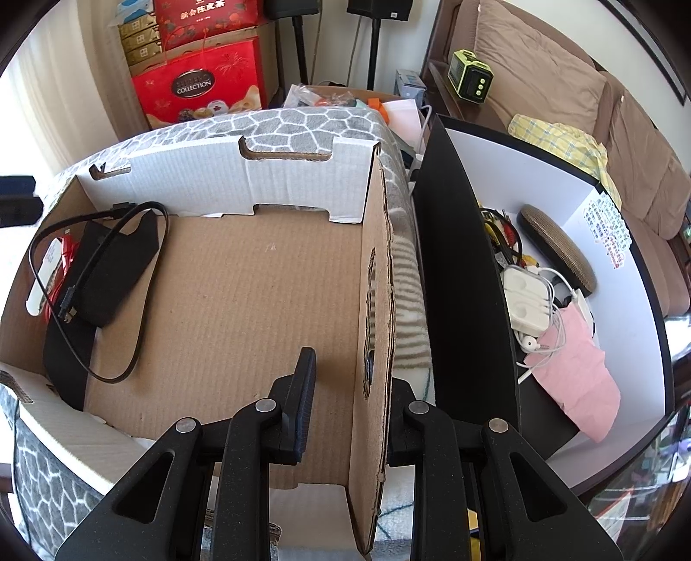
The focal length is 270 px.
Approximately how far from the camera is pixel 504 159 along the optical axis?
242mm

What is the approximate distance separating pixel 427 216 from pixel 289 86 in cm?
83.9

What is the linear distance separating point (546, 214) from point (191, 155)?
43.0cm

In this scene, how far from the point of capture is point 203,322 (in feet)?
0.462

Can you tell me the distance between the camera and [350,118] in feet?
0.838

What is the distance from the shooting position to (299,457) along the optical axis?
0.065m

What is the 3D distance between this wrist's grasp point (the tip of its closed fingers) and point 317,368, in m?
0.012

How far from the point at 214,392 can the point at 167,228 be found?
4.98 inches

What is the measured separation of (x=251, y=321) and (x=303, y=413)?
0.252 ft

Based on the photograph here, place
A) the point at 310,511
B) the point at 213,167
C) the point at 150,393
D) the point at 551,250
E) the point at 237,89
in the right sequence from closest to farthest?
the point at 310,511 < the point at 150,393 < the point at 213,167 < the point at 551,250 < the point at 237,89

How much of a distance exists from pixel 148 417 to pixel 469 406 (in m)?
0.188

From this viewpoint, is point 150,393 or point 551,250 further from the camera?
point 551,250

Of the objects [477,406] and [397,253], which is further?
[397,253]

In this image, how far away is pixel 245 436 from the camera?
61 millimetres

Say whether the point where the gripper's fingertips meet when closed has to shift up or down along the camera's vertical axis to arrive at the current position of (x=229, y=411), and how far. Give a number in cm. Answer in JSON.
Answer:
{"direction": "down", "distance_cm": 2.7}

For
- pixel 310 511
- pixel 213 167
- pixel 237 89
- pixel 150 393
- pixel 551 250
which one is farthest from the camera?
pixel 237 89

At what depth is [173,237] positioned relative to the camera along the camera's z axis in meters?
0.168

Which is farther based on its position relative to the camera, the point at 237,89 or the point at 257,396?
the point at 237,89

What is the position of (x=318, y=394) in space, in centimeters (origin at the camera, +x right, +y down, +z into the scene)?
(-0.9, 5.3, 12.6)

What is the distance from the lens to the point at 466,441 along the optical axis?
0.064m

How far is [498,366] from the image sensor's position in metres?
0.113

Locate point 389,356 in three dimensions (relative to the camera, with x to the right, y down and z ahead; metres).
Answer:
(0.016, 0.020, 0.075)

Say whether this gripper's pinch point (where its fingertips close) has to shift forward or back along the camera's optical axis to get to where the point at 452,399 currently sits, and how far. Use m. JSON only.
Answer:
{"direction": "forward", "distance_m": 0.026}

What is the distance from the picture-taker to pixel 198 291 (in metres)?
0.150

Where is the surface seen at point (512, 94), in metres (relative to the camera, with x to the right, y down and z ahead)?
(0.477, -0.523, 0.456)

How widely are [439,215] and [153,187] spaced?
9.20 inches

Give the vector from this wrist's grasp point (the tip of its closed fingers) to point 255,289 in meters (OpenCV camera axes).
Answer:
(-0.048, -0.035, 0.022)
